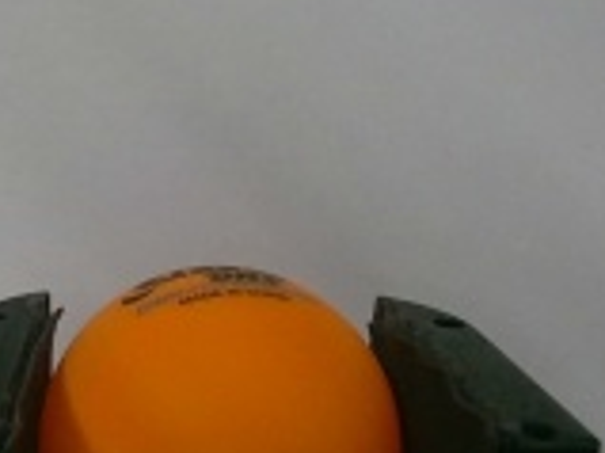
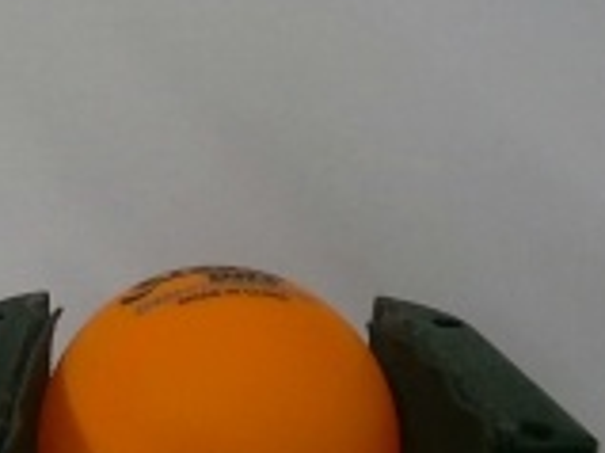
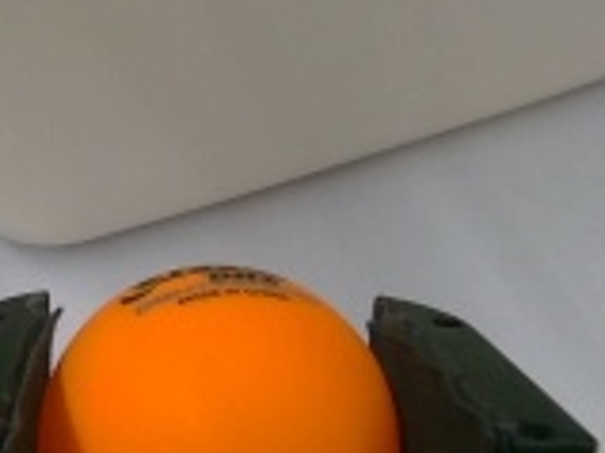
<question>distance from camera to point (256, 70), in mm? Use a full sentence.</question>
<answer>Looking through the camera, point (256, 70) is about 210 millimetres away.</answer>
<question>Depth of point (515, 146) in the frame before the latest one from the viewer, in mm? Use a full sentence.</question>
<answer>Point (515, 146) in the frame before the latest one appears at a camera distance of 161 millimetres.</answer>
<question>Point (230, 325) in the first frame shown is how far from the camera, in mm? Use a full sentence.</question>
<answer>The distance between the lens and point (230, 325) in the first frame shown is 76 millimetres.</answer>
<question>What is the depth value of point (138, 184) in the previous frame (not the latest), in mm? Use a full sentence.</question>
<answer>The distance from the camera to point (138, 184) in the previous frame (not the latest) is 151 millimetres.</answer>
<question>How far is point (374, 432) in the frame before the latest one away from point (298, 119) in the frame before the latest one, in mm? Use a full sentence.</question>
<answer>The Euclidean distance from point (374, 432) in the frame before the latest one to point (298, 119) in the frame before the latest one measures 90 millimetres.</answer>
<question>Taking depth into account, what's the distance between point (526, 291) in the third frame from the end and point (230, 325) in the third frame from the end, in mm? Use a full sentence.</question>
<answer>Measured point to point, point (526, 291) in the third frame from the end and point (230, 325) in the third frame from the end are 73 millimetres apart.</answer>
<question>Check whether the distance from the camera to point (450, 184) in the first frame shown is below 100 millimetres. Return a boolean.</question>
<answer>False</answer>
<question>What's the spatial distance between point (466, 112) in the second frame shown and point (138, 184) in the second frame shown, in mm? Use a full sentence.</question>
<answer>The 3D distance between point (466, 112) in the second frame shown and point (138, 184) in the second frame shown comes to 62 millimetres.</answer>
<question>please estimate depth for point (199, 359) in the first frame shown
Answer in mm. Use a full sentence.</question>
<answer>The range from the camera to point (199, 359) in the first frame shown is 74 millimetres.</answer>
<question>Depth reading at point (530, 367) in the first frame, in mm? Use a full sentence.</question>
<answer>From where the picture was taken, point (530, 367) in the first frame is about 131 millimetres away.</answer>
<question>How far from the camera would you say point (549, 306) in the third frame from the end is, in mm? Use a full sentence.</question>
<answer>Point (549, 306) in the third frame from the end sits 136 millimetres from the camera.</answer>
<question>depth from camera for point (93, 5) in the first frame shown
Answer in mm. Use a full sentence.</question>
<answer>Point (93, 5) in the first frame shown is at a depth of 160 millimetres.</answer>
